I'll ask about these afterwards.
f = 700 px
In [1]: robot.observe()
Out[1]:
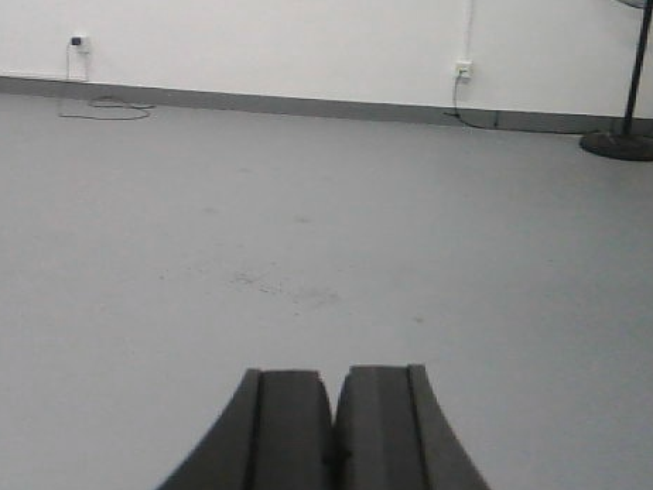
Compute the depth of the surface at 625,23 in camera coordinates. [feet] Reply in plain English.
The camera is separated from the surface at 625,23 by 10.9 ft.
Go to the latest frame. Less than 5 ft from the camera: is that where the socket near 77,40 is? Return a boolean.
false
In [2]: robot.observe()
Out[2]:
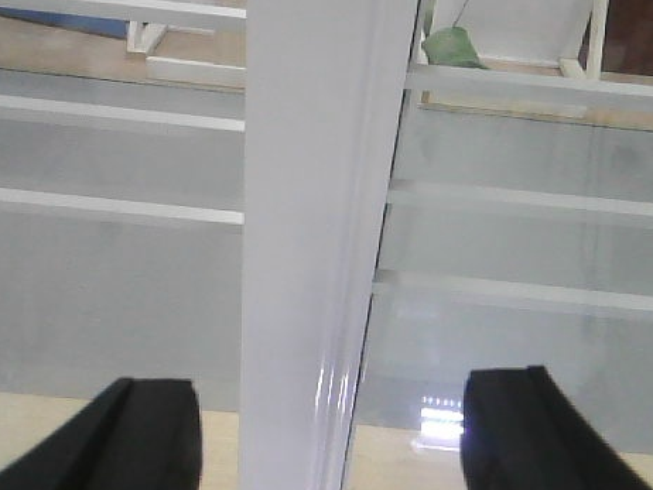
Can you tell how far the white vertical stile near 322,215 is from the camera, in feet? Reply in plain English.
In camera coordinates, the white vertical stile near 322,215 has a depth of 1.2 ft.
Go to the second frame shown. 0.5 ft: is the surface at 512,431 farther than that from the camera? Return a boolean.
false
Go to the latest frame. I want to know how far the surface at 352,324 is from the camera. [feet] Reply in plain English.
The surface at 352,324 has a depth from the camera of 1.4 ft.
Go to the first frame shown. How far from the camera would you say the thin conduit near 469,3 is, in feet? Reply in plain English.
In camera coordinates, the thin conduit near 469,3 has a depth of 11.1 ft.
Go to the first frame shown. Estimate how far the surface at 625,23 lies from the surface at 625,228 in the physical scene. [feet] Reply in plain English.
Measured in 3D, the distance from the surface at 625,228 to the surface at 625,23 is 4.4 ft.
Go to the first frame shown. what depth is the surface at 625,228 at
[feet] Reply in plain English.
The surface at 625,228 lies at roughly 8.2 ft from the camera.
